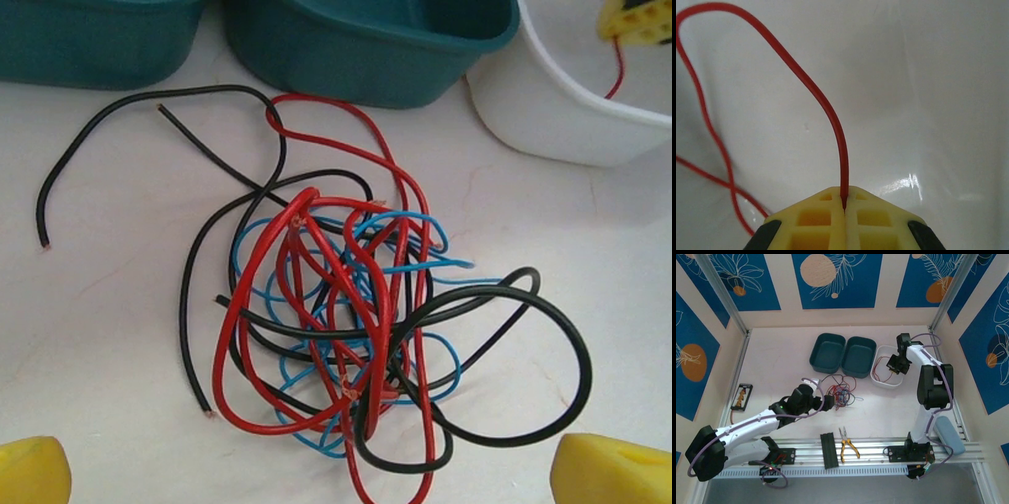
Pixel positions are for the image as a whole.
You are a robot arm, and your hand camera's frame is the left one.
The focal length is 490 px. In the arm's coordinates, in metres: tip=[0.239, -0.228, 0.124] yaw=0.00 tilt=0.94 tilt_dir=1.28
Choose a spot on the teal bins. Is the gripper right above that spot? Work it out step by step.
Teal bins: at (375, 42)
Spot straight below the gripper: (206, 484)
Error right in the image ≈ 0.053 m
Error up in the image ≈ 0.192 m
Image right, in the arm's axes = (cos(yaw), sin(yaw)) = (cos(0.00), sin(0.00)) = (1.000, 0.000)
Image up, in the arm's axes = (-sin(yaw), cos(yaw)) = (0.000, 1.000)
Move = error right * image right + error up * image up = 0.053 * (1.000, 0.000) + 0.192 * (0.000, 1.000) = (0.053, 0.192) m
New position = tip + move = (0.239, -0.228) + (0.053, 0.192) = (0.292, -0.036) m
Length of the move = sqrt(0.053^2 + 0.192^2) = 0.199 m
Lined up (within 0.02 m)? 0.199 >= 0.02, so no
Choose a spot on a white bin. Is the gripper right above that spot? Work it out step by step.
White bin: at (546, 119)
Spot straight below the gripper: (206, 484)
Error right in the image ≈ 0.179 m
Error up in the image ≈ 0.199 m
Image right, in the arm's axes = (cos(yaw), sin(yaw)) = (cos(0.00), sin(0.00)) = (1.000, 0.000)
Image up, in the arm's axes = (-sin(yaw), cos(yaw)) = (0.000, 1.000)
Move = error right * image right + error up * image up = 0.179 * (1.000, 0.000) + 0.199 * (0.000, 1.000) = (0.179, 0.199) m
New position = tip + move = (0.239, -0.228) + (0.179, 0.199) = (0.418, -0.029) m
Length of the move = sqrt(0.179^2 + 0.199^2) = 0.268 m
Lined up (within 0.02 m)? 0.268 >= 0.02, so no
